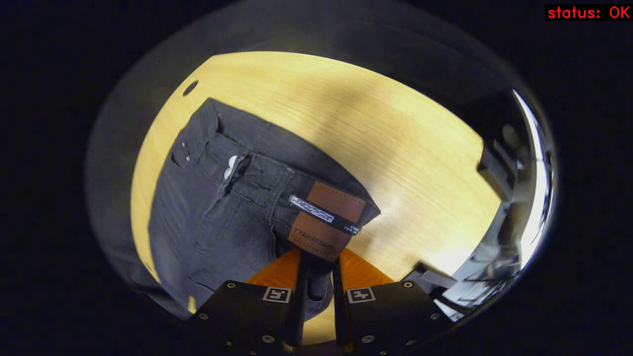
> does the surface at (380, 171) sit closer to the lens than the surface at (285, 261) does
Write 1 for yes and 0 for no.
0
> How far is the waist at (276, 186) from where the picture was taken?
14 centimetres.
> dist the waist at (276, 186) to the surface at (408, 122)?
15 centimetres.
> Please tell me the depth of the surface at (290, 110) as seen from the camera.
15 centimetres.
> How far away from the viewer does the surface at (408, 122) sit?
13 centimetres.
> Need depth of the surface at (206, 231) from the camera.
15 centimetres.
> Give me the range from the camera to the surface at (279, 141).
15 centimetres.
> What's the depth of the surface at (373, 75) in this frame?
14 centimetres.
